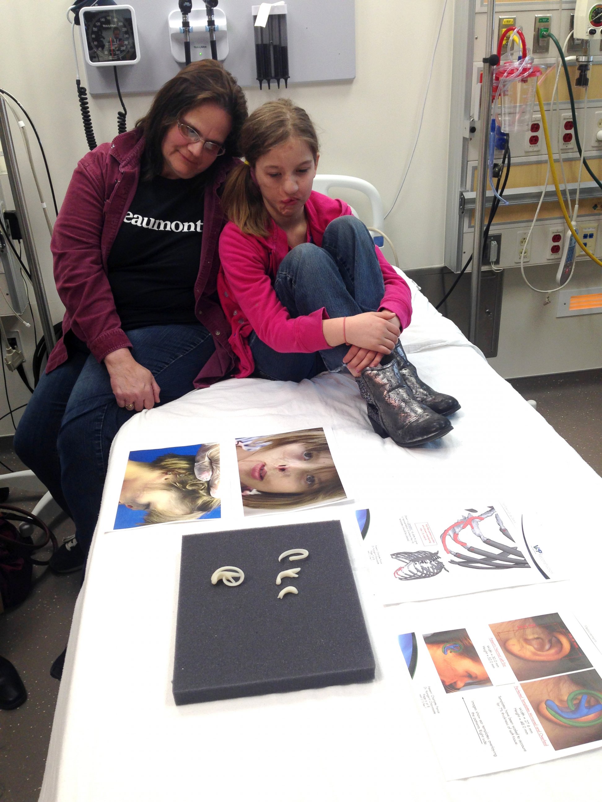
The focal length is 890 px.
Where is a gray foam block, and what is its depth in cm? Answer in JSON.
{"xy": [267, 622], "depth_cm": 145.8}
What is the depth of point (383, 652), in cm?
142.5
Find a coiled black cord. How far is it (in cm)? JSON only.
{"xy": [86, 114], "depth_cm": 254.1}
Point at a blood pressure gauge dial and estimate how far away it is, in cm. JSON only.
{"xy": [109, 35], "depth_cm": 247.1}
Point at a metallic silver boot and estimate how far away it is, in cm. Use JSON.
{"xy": [398, 407], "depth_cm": 187.7}
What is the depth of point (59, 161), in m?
2.672
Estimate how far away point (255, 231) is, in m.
2.062
